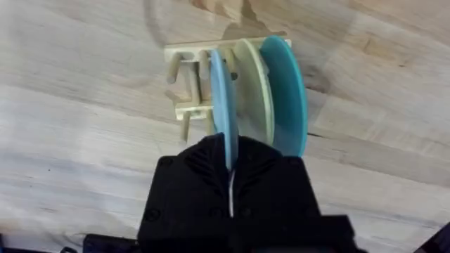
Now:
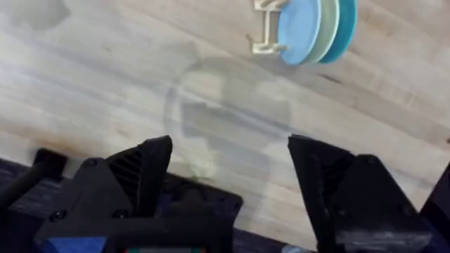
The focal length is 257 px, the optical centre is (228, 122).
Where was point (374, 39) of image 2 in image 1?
[377, 75]
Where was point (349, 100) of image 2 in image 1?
[333, 154]
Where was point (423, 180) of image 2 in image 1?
[430, 221]
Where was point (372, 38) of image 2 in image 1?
[374, 73]
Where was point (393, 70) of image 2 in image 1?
[405, 113]
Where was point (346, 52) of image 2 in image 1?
[329, 97]
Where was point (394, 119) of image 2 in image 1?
[398, 168]
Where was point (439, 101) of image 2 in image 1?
out of view
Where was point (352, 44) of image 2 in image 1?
[339, 86]
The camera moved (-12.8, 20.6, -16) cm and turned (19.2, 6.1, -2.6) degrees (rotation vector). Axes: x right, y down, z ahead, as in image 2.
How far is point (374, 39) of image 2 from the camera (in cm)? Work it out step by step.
Match in image 1: (377, 75)
Lens distortion: small
Without the rotation = (377, 75) rotated by (-19.2, -6.1, 2.6) degrees = (342, 168)
Shift in y = 168 - 39 = 129 px
Pixels from centre = 168 - 122 = 46 px
Depth = (focal length · move down - pixels from centre · move ahead) / shift = (257 · 20.6 - 46 · (-16)) / 129 = (5294.2 - (-736)) / 129 = 6030.2 / 129 = 46.7 cm
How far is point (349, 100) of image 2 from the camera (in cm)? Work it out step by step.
Match in image 1: (333, 154)
Lens distortion: small
Without the rotation = (333, 154) rotated by (-19.2, -6.1, 2.6) degrees = (308, 250)
Shift in y = 250 - 100 = 150 px
Pixels from centre = 250 - 122 = 128 px
Depth = (focal length · move down - pixels from centre · move ahead) / shift = (257 · 20.6 - 128 · (-16)) / 150 = (5294.2 - (-2048)) / 150 = 7342.2 / 150 = 48.9 cm
